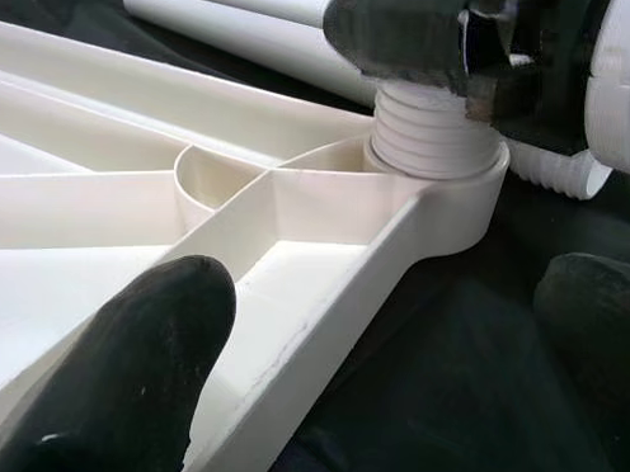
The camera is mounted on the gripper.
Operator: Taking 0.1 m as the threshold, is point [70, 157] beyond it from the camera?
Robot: Yes
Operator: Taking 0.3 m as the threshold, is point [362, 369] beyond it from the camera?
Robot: No
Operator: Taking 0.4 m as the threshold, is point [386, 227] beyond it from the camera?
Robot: No
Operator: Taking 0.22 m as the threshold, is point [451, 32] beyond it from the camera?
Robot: No
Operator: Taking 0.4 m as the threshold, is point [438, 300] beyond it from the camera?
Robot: No
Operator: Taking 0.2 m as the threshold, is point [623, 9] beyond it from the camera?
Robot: No
